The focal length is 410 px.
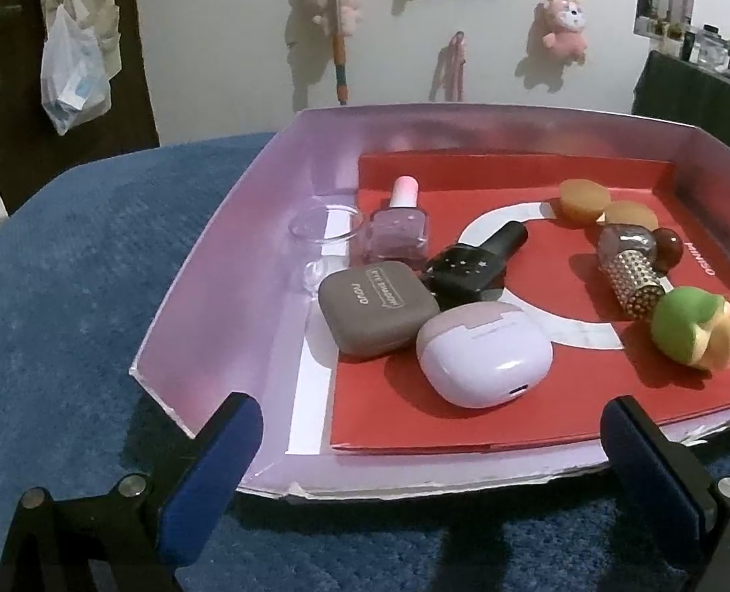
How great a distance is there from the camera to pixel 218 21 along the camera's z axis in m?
1.060

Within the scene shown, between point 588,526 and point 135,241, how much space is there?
1.085 ft

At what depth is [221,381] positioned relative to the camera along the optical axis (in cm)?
14.5

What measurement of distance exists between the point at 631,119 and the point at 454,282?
0.206 m

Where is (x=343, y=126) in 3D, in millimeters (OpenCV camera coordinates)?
(-18, -116, 267)

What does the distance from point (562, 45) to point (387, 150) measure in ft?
3.948

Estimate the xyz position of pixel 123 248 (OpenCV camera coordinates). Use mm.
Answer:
(-188, -34, 277)

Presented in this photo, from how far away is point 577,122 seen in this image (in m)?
0.249

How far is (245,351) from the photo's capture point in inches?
6.65

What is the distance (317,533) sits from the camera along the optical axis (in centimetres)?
12.7

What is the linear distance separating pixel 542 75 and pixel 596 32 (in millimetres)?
280

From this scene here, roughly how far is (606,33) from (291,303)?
1.549 meters

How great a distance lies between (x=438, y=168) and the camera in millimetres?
278

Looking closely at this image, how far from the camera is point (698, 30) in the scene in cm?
92.6

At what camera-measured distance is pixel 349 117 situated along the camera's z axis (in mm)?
264

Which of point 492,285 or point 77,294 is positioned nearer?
point 492,285

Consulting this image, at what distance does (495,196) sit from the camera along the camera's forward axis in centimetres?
27.9

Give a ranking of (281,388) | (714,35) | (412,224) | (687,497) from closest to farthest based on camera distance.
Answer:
1. (687,497)
2. (281,388)
3. (412,224)
4. (714,35)

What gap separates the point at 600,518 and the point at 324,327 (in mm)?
149

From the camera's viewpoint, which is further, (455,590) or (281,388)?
(281,388)

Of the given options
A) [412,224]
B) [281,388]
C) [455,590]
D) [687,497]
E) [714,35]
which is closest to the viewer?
[687,497]

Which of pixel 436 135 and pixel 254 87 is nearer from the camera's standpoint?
pixel 436 135

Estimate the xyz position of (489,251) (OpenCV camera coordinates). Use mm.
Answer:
(63, -23, 202)
